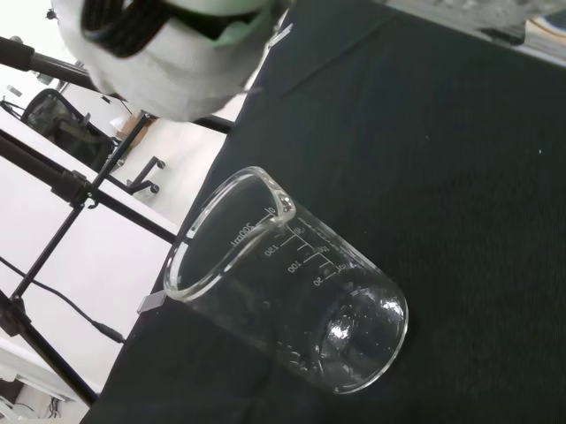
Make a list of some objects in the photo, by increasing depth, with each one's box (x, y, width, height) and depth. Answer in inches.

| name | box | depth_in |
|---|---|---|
| clear glass beaker | [164, 167, 244, 227] | 8.3 |
| black metal stand | [0, 37, 233, 368] | 29.6 |

